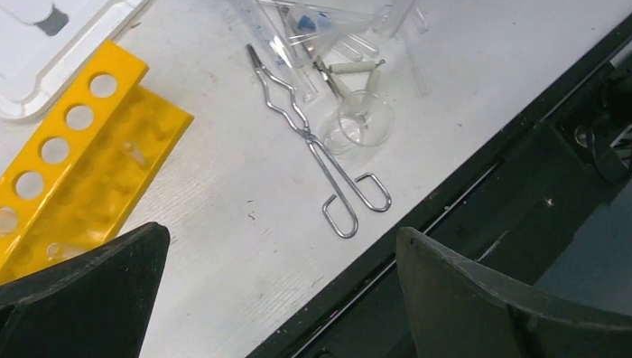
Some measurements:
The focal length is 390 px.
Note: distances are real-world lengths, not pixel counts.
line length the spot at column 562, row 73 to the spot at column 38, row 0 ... 639 millimeters.
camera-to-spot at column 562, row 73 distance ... 549 millimeters.
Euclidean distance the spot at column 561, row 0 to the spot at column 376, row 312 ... 501 millimeters.
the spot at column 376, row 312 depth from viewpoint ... 430 millimeters.
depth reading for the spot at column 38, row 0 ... 381 millimeters.
